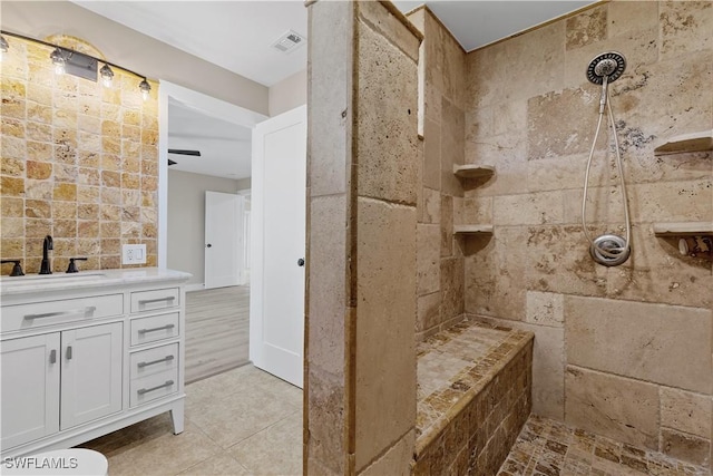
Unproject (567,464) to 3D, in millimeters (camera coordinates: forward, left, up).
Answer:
(1521, -1038, -1112)

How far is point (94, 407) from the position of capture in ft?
5.01

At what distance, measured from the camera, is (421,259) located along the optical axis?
6.01 ft

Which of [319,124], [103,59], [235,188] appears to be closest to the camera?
[319,124]

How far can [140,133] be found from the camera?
7.06 ft

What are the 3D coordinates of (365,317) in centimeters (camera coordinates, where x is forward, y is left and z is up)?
(72, -2, -18)

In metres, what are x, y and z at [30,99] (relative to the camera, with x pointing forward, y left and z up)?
(1.72, 1.81, 0.77)

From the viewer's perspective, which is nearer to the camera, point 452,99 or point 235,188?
point 452,99

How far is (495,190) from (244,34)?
2.05m

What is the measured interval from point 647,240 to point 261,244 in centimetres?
265

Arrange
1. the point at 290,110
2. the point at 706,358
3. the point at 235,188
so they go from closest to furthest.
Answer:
the point at 706,358
the point at 290,110
the point at 235,188

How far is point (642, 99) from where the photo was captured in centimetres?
166

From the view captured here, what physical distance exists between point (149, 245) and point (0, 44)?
1.26 m

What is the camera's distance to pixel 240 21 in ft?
6.70

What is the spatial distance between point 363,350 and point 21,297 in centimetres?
158

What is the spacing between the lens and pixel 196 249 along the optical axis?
645cm

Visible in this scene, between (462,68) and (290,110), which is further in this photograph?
(290,110)

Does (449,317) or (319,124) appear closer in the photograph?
(319,124)

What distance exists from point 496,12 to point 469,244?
56.8 inches

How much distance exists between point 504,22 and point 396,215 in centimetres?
188

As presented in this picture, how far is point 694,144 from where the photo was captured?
1.45 m

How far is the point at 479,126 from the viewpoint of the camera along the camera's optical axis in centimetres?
219

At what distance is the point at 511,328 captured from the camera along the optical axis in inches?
80.6
